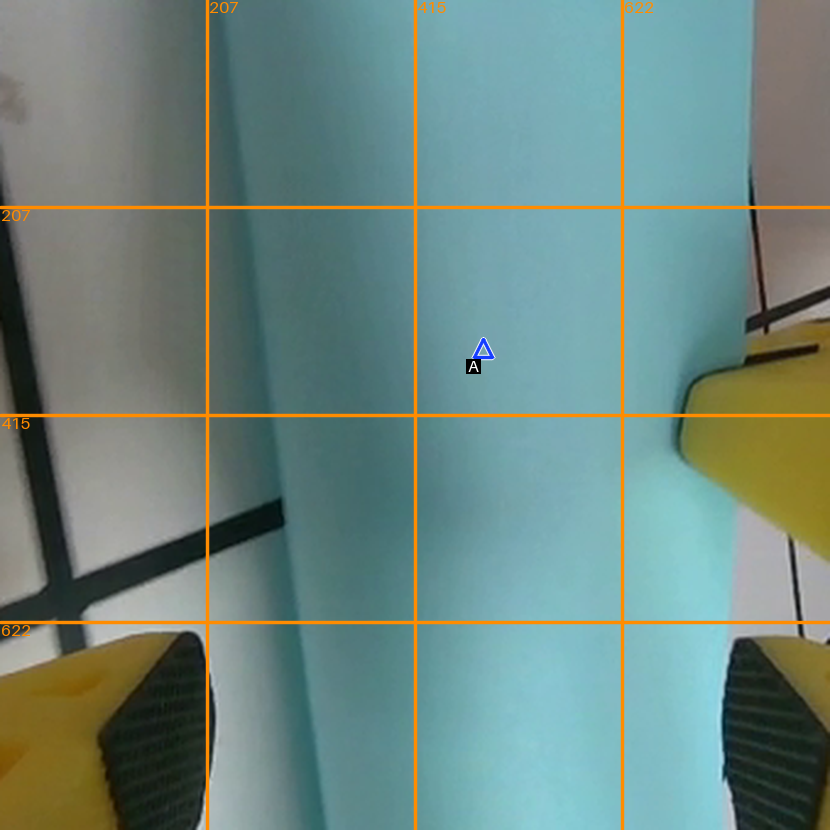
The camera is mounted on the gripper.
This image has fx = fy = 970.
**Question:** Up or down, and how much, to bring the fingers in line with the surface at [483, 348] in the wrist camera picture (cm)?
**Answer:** up 0.9 cm

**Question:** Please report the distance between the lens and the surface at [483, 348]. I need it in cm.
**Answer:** 13.6 cm

